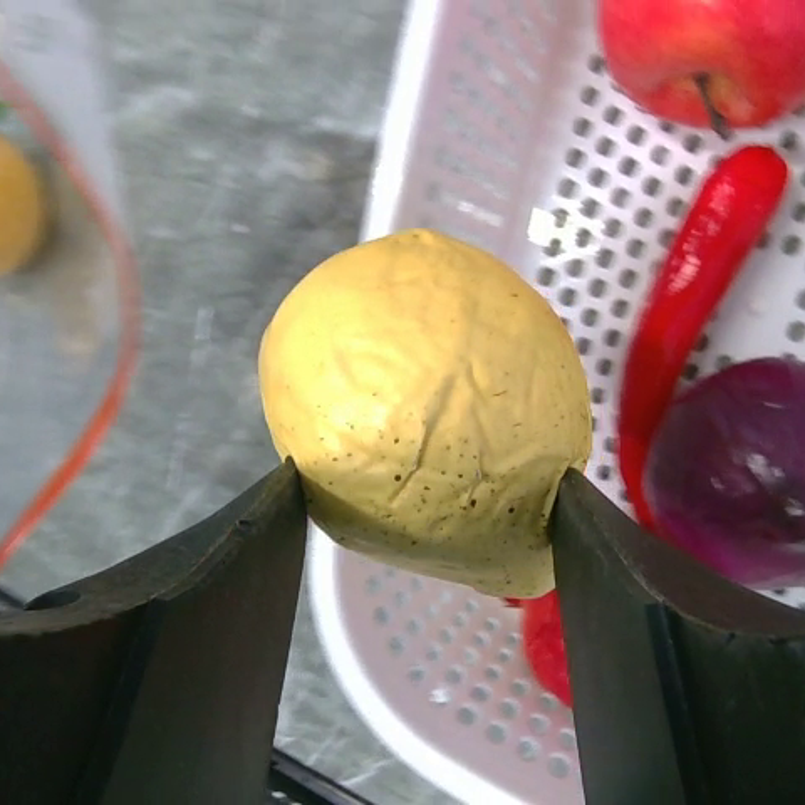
object width the yellow lemon-like fruit at (426, 386):
7.3 cm
camera-nearest of the yellow lemon-like fruit at (426, 386) and the red chili at (735, 205):
The yellow lemon-like fruit
direct distance the yellow lemon-like fruit at (426, 386)–the red chili at (735, 205):
14.9 cm
